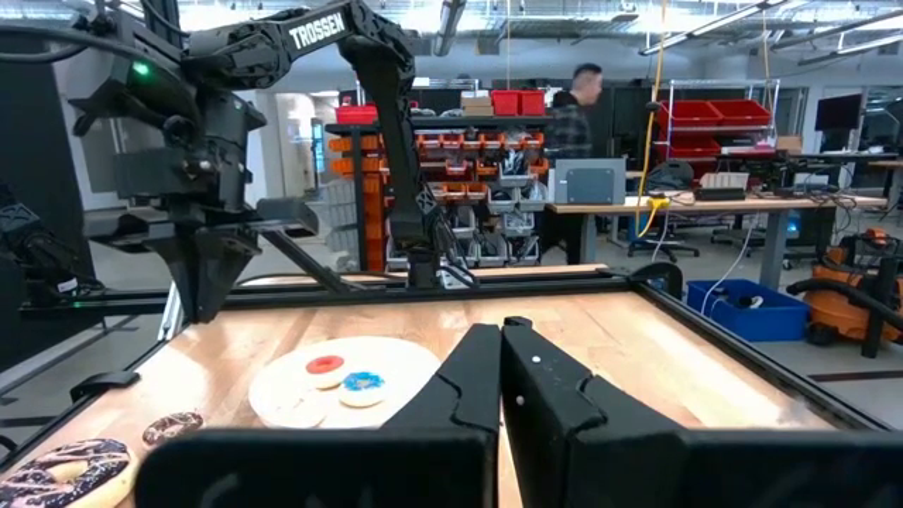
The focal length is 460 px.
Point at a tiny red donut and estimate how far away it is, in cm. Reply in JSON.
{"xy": [325, 364], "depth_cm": 50.5}
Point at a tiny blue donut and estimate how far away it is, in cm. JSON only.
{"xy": [359, 381], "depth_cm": 47.6}
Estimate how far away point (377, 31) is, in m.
0.588
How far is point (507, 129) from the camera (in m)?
2.300
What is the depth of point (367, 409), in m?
0.432
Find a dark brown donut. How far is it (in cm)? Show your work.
Position in the image: (174, 421)
Opposite edges: (143, 437), (199, 415)
Apparent span = sqrt((199 - 143)^2 + (437 - 415)^2) = 60 px
Actual span ≈ 5.4 cm
Depth = focal length * actual span / apparent span = 460 * 5.4 / 60 = 41.4 cm
